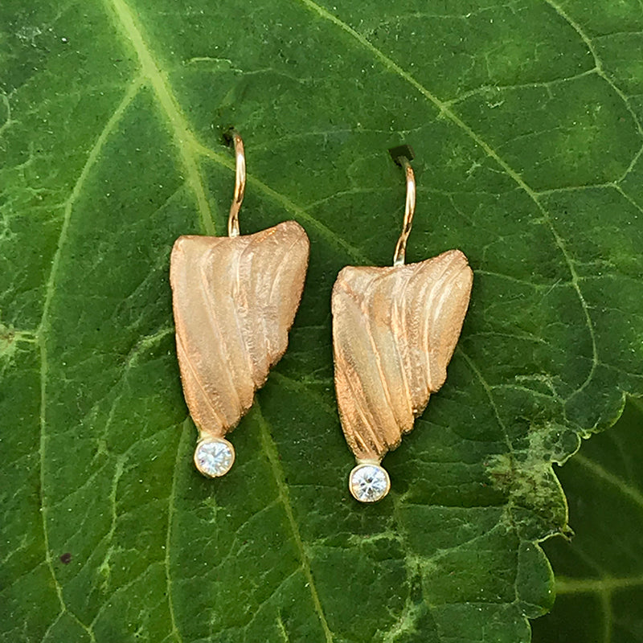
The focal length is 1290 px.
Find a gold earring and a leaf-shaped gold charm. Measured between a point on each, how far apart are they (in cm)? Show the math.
Gold earring: pixel (392, 346), depth ≈ 13.0 cm
Leaf-shaped gold charm: pixel (232, 317), depth ≈ 12.8 cm
Offset across the image ≈ 1.6 cm
Depth offset = 13.0 − 12.8 = 0.2 cm
Straight-line distance = √(offset across the image² + depth offset²) = √(1.6² + 0.2²) = 1.6 cm
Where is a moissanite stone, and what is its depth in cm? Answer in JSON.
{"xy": [214, 456], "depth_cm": 12.6}
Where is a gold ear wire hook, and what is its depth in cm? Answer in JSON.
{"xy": [409, 208], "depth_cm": 13.0}
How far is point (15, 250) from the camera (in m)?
0.123
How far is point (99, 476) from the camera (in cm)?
12.6
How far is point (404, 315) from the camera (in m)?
0.130
